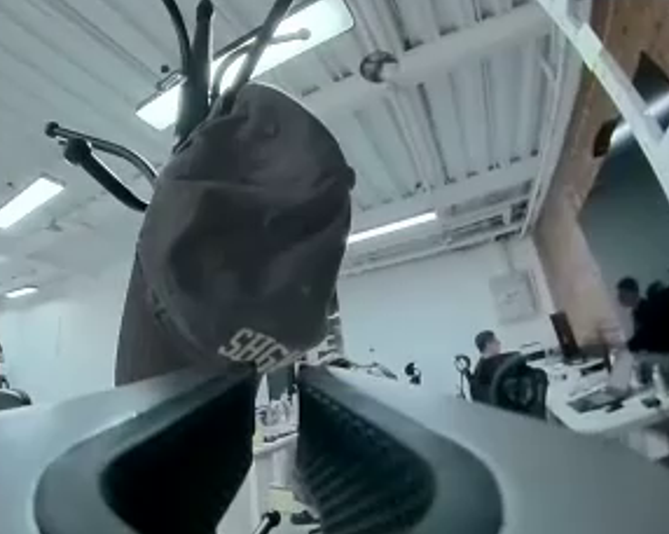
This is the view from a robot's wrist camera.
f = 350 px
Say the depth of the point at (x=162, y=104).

148.7 cm

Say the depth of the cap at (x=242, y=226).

18.0 cm

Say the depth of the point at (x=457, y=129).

278.3 cm

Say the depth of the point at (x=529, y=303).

432.3 cm

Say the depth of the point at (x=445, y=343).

451.3 cm

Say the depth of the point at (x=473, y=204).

417.1 cm

